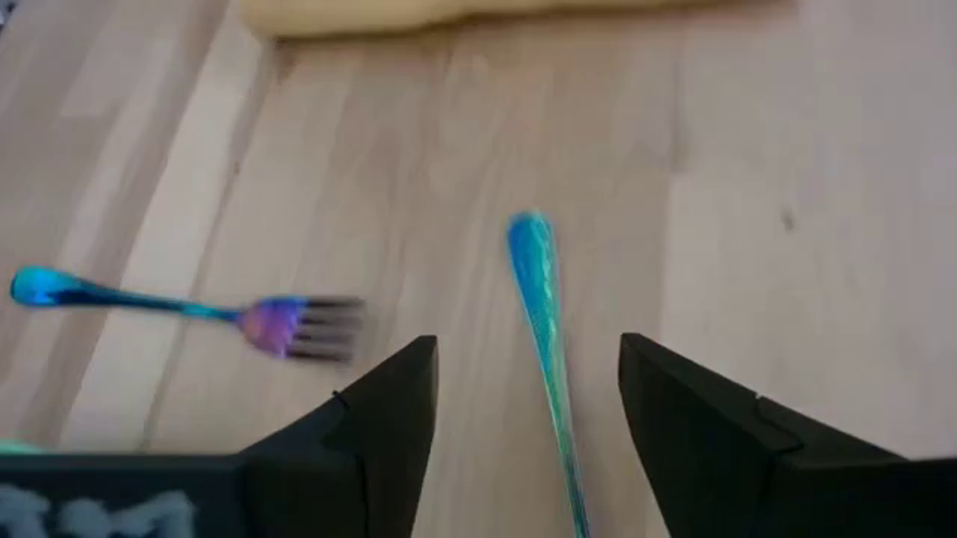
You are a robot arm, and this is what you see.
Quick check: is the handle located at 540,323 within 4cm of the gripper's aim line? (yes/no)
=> Yes.
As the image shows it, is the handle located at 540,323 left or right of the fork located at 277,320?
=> Right.
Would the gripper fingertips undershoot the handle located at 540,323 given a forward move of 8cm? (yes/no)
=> No.
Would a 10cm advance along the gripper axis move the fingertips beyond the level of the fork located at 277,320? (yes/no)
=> Yes.
